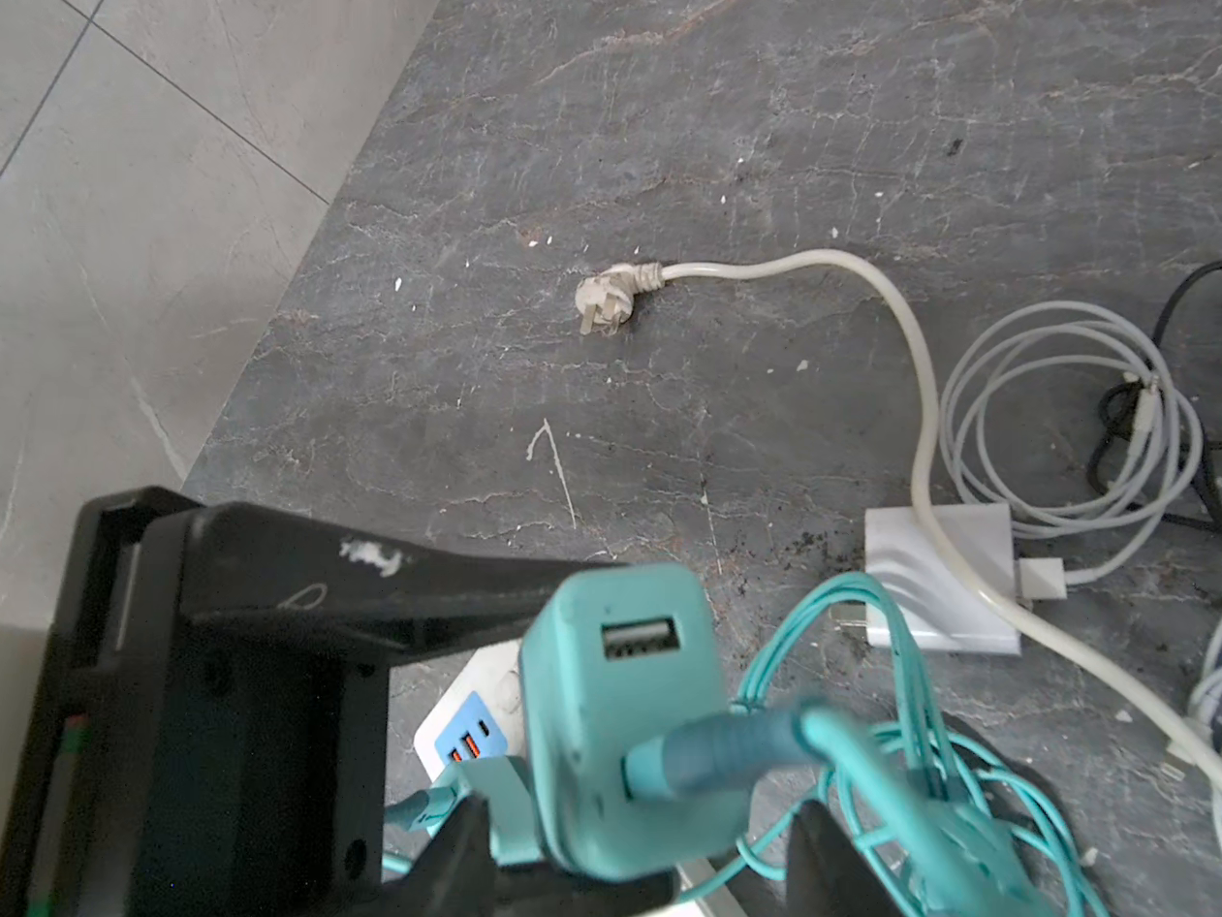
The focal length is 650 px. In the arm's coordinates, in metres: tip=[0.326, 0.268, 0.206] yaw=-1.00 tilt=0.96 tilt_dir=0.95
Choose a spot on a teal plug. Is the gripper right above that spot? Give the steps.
Teal plug: pixel (618, 653)
Spot straight below the gripper: (632, 824)
Error right in the image ≈ 0.000 m
Error up in the image ≈ 0.022 m
Image right, in the arm's axes = (cos(yaw), sin(yaw)) = (cos(-1.00), sin(-1.00)) = (0.540, -0.841)
Image up, in the arm's axes = (-sin(yaw), cos(yaw)) = (0.841, 0.540)
Move = error right * image right + error up * image up = 0.000 * (0.540, -0.841) + 0.022 * (0.841, 0.540) = (0.019, 0.012) m
Goal = tip + move = (0.326, 0.268) + (0.019, 0.012) = (0.345, 0.280) m
Distance to move = sqrt(0.019^2 + 0.012^2) = 0.022 m
Lined up (within 0.02 m)? 0.022 >= 0.02, so no
